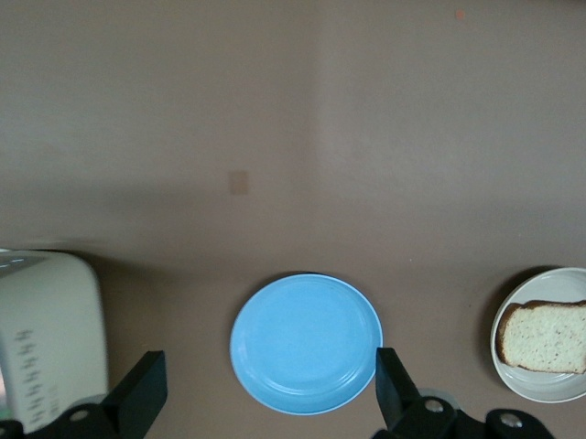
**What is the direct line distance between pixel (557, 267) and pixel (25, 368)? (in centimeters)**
63.2

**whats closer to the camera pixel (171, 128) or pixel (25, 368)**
pixel (25, 368)

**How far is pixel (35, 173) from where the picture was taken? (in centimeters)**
42.6

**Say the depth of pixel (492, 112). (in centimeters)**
45.1

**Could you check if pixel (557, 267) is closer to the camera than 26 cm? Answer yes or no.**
No

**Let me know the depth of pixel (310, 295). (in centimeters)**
46.4

